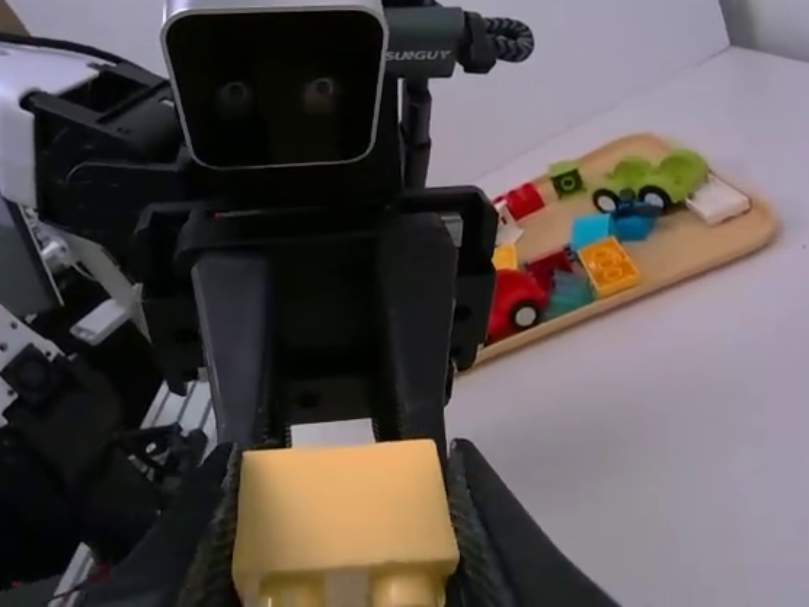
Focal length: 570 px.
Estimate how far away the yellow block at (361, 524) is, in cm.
8.0
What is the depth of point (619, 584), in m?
0.28
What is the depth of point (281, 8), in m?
0.10
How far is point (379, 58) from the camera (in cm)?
11.6
